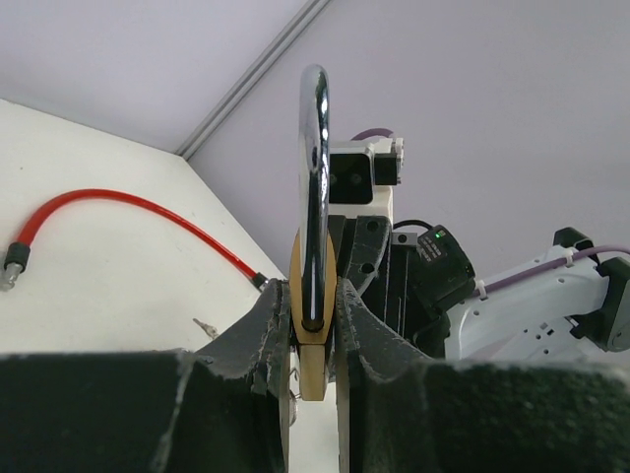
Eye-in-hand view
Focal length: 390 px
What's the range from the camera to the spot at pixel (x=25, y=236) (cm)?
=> 36.5
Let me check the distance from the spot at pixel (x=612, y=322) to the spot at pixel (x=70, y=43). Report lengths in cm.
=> 77.1
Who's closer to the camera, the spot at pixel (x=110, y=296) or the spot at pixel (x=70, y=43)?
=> spot at pixel (x=110, y=296)
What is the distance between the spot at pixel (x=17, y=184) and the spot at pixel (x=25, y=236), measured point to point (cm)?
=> 10.2
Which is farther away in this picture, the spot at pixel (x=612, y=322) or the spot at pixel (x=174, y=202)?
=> spot at pixel (x=174, y=202)
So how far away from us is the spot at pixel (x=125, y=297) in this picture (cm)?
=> 42.8
